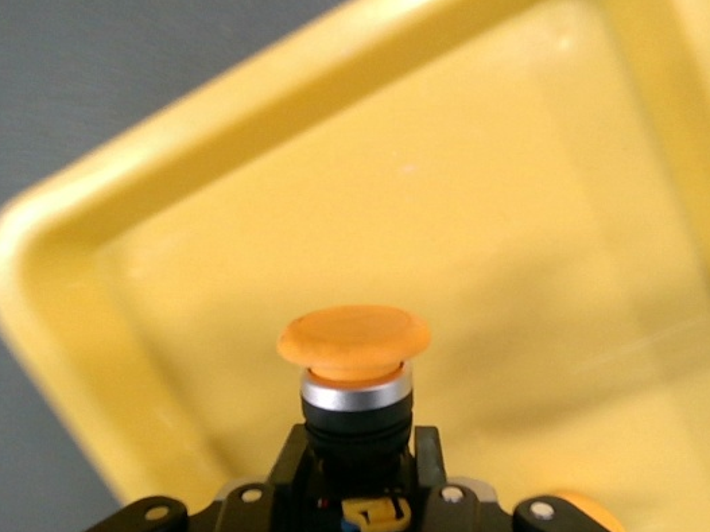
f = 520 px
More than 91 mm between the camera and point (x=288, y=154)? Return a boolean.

true

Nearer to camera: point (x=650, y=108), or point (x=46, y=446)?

point (x=650, y=108)

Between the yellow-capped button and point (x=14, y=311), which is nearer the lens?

the yellow-capped button

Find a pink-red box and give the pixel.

pink-red box not found

